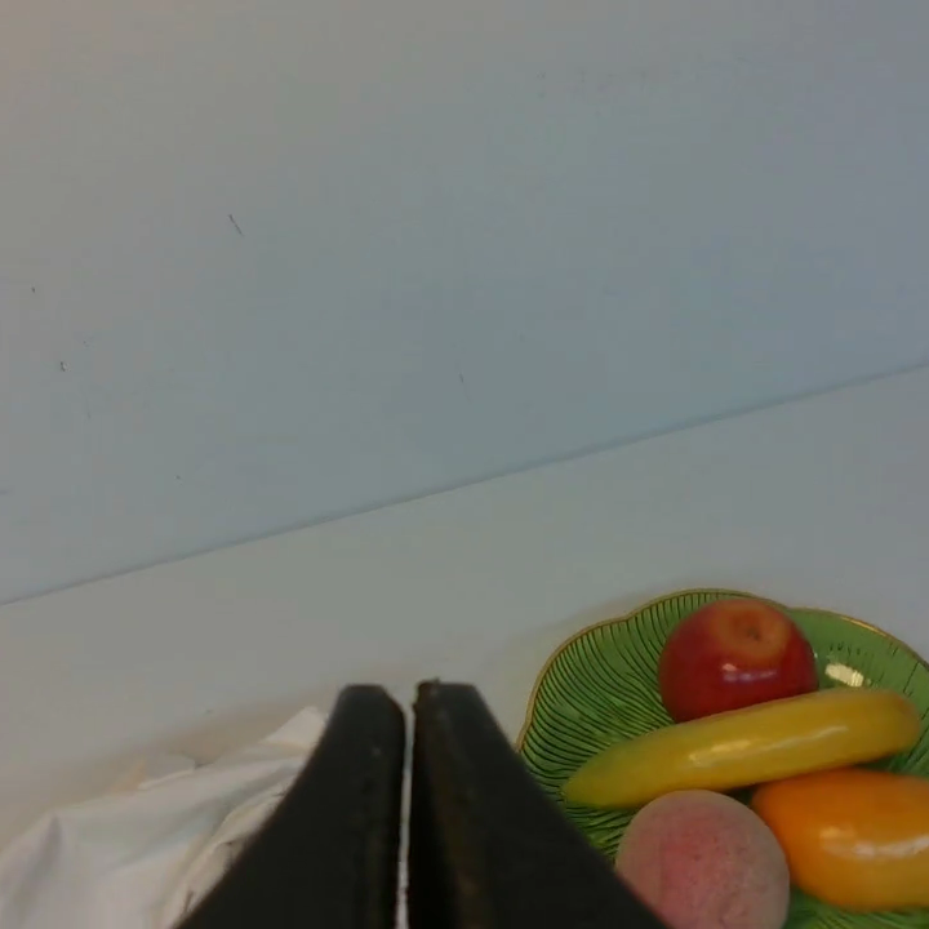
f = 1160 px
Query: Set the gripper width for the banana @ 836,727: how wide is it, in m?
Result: Close to 0.033 m.
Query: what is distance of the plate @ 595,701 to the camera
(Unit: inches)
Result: It's roughly 24.4 in from the lens.
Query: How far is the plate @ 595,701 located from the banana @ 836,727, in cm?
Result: I'd say 12.7 cm.
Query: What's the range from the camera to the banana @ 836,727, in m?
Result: About 0.535 m from the camera.
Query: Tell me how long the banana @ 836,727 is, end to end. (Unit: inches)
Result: Around 6.6 in long.
